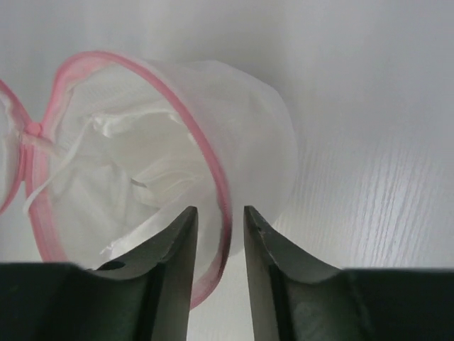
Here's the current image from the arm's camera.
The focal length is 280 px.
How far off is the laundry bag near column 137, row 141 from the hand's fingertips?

About 0.085 m.

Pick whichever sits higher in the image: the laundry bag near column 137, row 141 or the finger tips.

The laundry bag near column 137, row 141.

